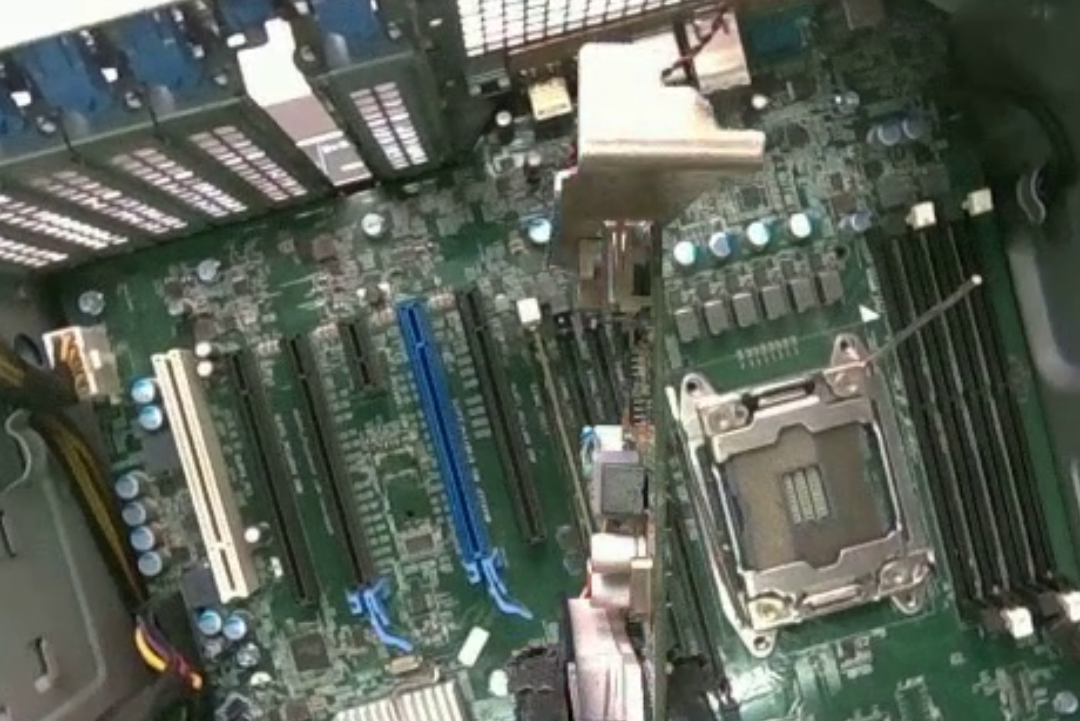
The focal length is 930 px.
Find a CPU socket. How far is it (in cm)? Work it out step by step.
Location: (801, 482)
Edges: (772, 384), (837, 612)
Size in pixels = √((837 - 772)² + (612 - 384)²) = 237 px
Real size ≈ 8.4 cm
Distance = focal length × real size / size in pixels = 930 × 8.4 / 237 = 33.0 cm
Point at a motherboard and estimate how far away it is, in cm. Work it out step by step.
Location: (374, 388)
Edges: (157, 589), (1030, 386)
Size in pixels = √((1030 - 157)² + (589 - 386)²) = 896 px
Real size ≈ 31.5 cm
Distance = focal length × real size / size in pixels = 930 × 31.5 / 896 = 32.7 cm
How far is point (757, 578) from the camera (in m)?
0.323
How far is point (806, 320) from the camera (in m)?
0.323
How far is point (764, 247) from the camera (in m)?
0.321
